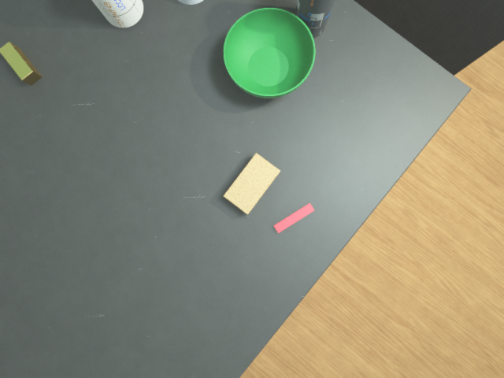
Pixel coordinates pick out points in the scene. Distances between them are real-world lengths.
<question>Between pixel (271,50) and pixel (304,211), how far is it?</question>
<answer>Around 267 millimeters</answer>
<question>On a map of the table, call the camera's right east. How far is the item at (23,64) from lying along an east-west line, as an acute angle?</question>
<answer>Around 50 degrees</answer>
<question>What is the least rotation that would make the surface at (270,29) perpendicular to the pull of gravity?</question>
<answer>Around 48 degrees</answer>
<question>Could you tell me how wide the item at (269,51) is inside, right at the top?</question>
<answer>Around 131 millimeters</answer>
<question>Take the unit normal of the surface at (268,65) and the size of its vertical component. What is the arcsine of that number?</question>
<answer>Around 90 degrees</answer>
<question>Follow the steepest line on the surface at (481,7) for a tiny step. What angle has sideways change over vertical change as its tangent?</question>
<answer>Around 0 degrees</answer>
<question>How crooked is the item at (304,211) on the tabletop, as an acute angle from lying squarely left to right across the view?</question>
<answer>Around 32 degrees</answer>
